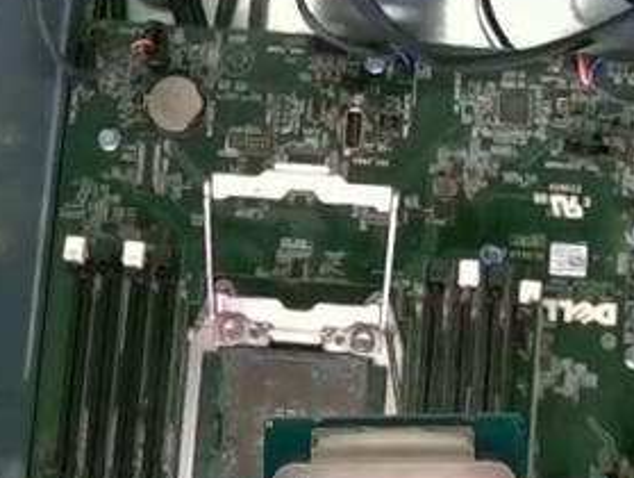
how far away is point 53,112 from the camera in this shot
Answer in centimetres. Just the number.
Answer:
32.3
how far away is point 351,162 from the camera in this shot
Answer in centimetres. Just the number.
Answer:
32.6
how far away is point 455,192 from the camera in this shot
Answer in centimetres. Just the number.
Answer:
32.3
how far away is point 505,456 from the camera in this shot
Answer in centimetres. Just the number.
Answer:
16.4
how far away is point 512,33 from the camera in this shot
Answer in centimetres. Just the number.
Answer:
33.7
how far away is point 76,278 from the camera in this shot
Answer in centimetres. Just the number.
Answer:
32.4
